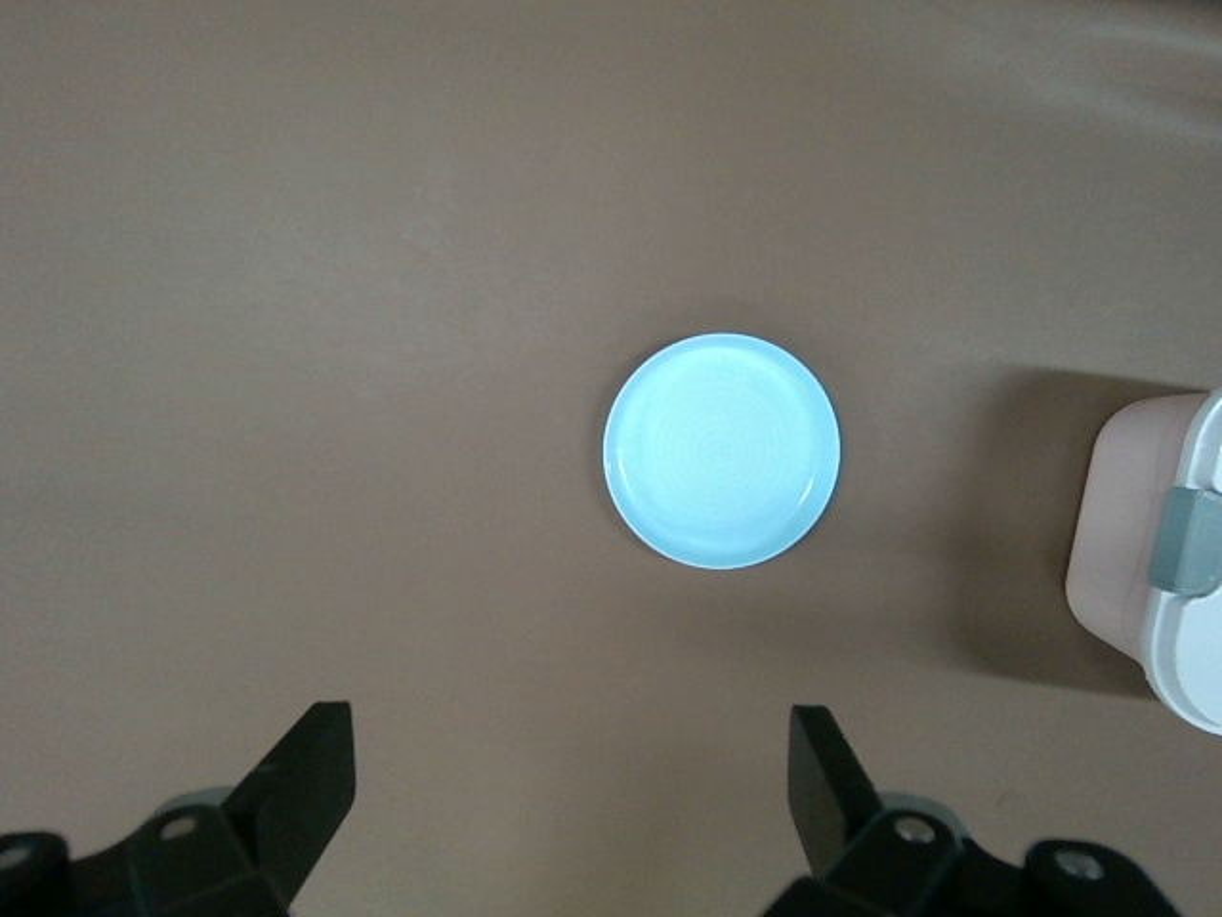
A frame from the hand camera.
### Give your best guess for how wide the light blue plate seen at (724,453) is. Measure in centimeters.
18.7

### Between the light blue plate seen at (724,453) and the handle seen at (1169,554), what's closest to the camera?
handle

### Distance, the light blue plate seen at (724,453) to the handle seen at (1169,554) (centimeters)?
29.8

